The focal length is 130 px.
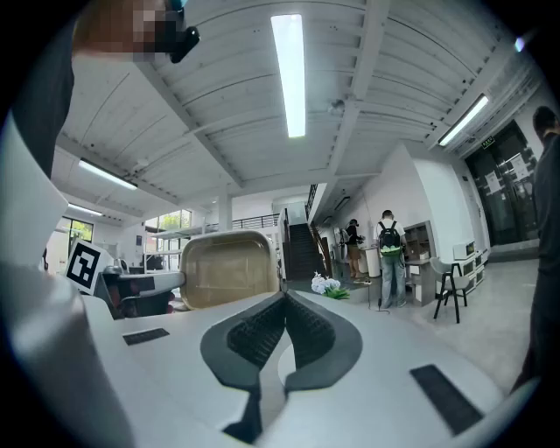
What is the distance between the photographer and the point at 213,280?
0.663 ft

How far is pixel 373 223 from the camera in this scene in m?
3.277

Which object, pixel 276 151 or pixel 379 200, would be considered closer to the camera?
pixel 276 151

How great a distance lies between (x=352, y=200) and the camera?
4.394 metres

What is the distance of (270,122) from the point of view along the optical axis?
159.9cm

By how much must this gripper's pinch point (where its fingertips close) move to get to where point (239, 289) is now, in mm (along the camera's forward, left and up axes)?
(89, 62, -48)

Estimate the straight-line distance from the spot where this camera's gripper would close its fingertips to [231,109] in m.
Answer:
2.067

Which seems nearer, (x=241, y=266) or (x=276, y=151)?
(x=241, y=266)

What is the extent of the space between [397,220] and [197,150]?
410.5cm

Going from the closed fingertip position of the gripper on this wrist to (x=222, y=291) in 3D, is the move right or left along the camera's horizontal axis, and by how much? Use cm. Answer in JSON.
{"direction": "left", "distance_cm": 9.2}

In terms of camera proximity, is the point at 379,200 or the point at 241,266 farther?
the point at 379,200

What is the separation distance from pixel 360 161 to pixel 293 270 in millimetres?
4224

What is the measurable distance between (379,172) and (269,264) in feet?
12.064

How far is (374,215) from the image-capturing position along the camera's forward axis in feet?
10.367

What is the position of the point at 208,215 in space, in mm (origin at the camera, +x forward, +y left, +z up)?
(4991, 3009, 426)

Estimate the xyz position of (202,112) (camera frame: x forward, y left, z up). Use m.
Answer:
(1.241, 1.031, 1.470)

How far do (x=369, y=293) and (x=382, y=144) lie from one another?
3.024 metres

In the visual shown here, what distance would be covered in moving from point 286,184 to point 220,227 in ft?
5.773

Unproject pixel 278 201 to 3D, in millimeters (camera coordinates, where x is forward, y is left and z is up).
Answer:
(5318, 152, 993)

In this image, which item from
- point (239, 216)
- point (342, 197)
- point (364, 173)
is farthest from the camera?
point (239, 216)

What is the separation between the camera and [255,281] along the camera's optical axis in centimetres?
19.7

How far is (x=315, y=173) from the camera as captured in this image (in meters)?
2.792

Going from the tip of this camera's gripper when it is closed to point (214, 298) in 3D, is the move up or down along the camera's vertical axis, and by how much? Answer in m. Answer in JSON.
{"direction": "down", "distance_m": 0.070}

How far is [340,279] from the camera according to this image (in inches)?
132.17

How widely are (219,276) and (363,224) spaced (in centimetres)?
446.0

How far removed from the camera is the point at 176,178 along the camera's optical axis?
7.767 ft

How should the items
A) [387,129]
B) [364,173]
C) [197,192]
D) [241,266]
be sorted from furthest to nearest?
[197,192], [364,173], [387,129], [241,266]
